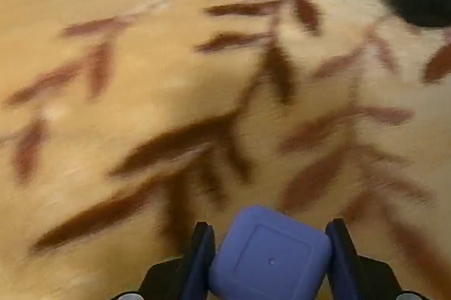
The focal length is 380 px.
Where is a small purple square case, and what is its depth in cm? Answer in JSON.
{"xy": [270, 262], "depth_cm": 9.9}
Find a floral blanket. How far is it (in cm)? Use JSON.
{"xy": [157, 63], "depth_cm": 19.6}
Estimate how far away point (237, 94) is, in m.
0.188
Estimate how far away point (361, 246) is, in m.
0.139
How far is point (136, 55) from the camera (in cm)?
19.8
